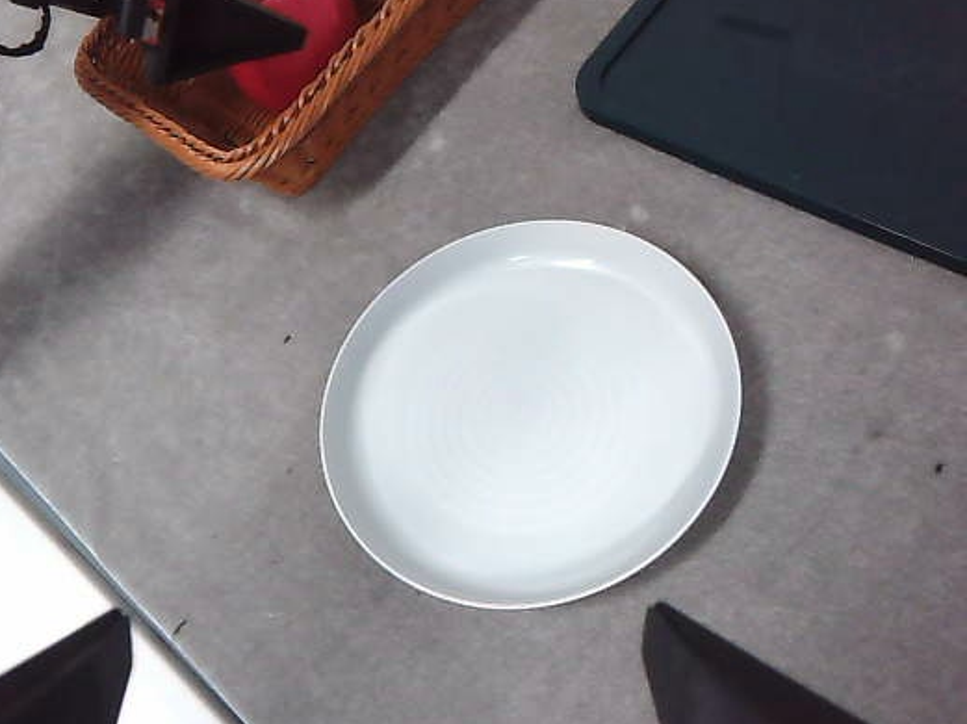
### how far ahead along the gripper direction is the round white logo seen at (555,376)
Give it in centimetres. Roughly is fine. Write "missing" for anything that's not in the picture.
missing

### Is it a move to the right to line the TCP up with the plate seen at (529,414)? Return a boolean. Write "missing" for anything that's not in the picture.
true

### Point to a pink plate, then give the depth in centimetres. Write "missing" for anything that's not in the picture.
missing

